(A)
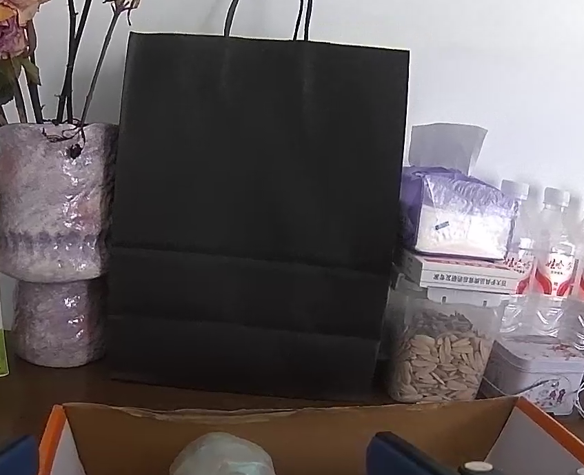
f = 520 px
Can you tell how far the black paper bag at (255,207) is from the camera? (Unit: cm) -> approximately 44.9 cm
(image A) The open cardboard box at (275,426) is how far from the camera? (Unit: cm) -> approximately 30.0 cm
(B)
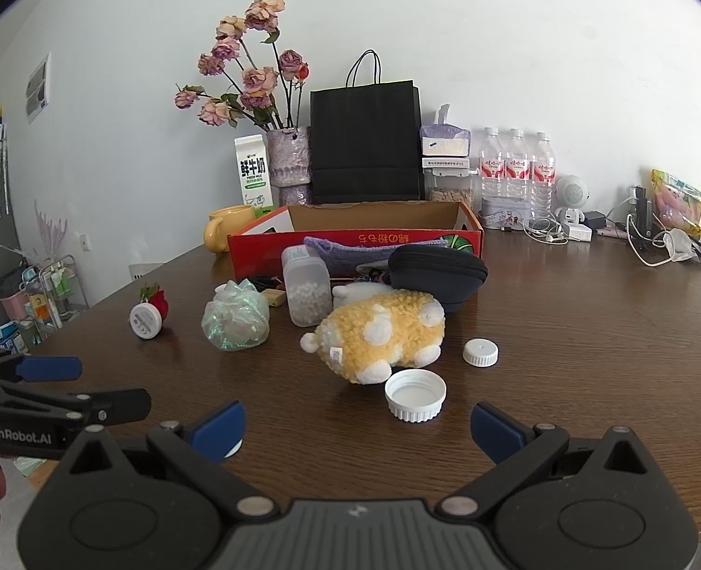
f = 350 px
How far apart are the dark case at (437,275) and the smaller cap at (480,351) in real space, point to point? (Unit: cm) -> approximately 7.9 cm
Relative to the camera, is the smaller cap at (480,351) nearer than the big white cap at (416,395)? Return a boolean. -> false
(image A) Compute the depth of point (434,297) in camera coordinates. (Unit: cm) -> approximately 44.4 cm
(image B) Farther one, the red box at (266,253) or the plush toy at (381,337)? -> the red box
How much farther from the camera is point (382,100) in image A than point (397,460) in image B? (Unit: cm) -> 24.8 cm
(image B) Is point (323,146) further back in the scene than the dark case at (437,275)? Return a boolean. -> true
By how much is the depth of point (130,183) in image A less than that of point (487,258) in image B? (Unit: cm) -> 7.0 cm
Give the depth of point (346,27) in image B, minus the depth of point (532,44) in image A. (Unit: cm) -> 18.0 cm
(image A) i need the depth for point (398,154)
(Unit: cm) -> approximately 43.5 cm
